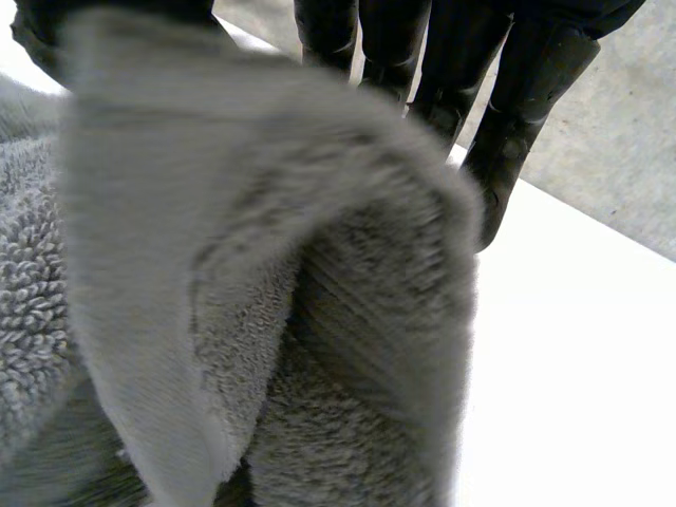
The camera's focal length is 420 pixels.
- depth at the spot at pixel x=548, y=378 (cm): 32.4
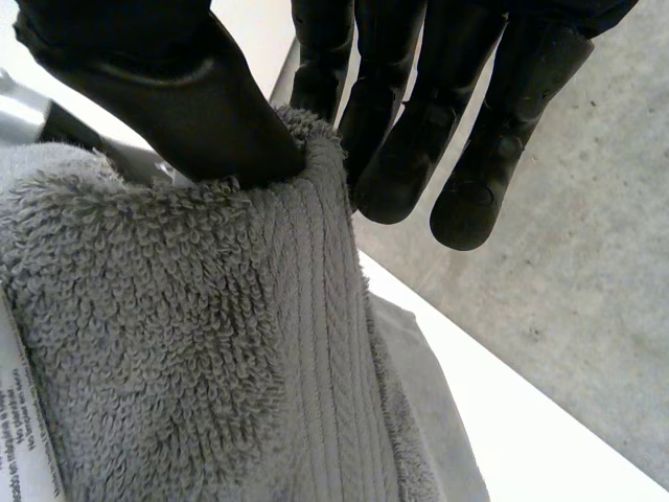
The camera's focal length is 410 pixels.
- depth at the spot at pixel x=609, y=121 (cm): 61.4
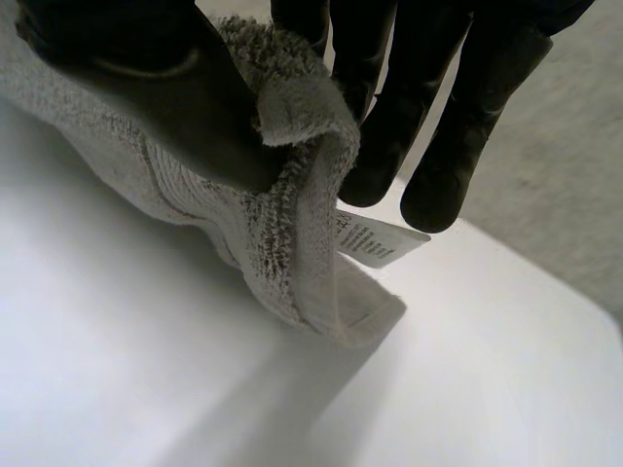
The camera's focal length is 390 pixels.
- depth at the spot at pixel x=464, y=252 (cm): 61.1
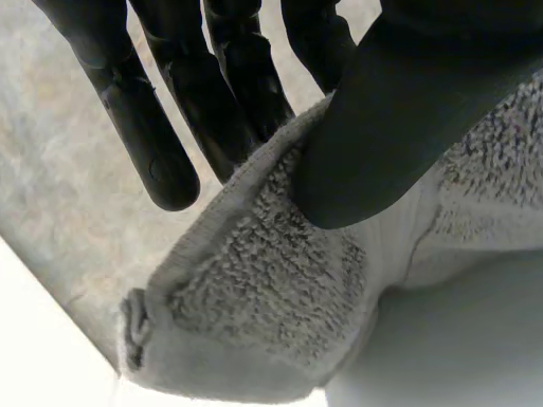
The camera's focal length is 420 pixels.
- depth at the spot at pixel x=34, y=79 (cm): 60.3
